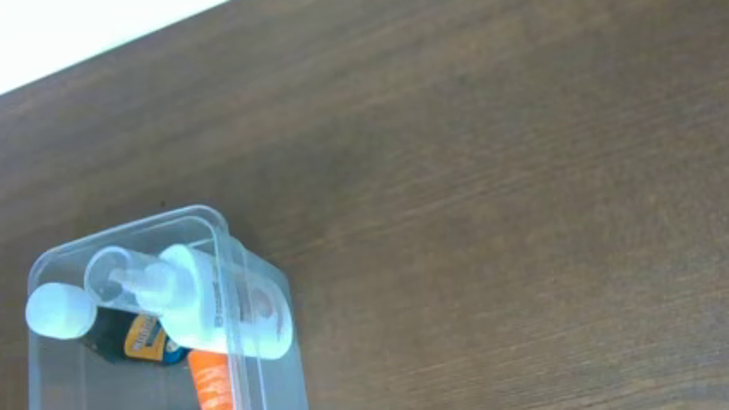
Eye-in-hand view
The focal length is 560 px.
the white cap @ (60, 311) z-depth - 31 centimetres
width of the white cap @ (60, 311) - 4 centimetres
point-to-point distance the white cap @ (60, 311)–the box @ (107, 405) - 9 centimetres
